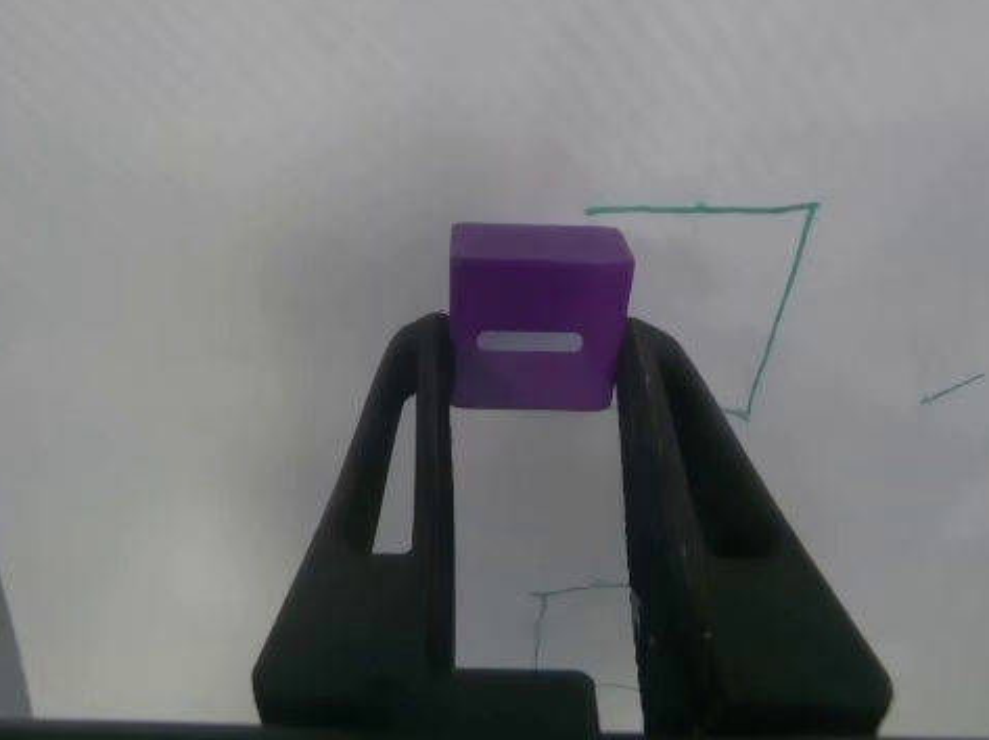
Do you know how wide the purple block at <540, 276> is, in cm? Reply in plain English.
The width across the purple block at <540, 276> works out to 3.0cm.

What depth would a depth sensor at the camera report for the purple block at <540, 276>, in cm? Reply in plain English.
The camera is separated from the purple block at <540, 276> by 11.0cm.

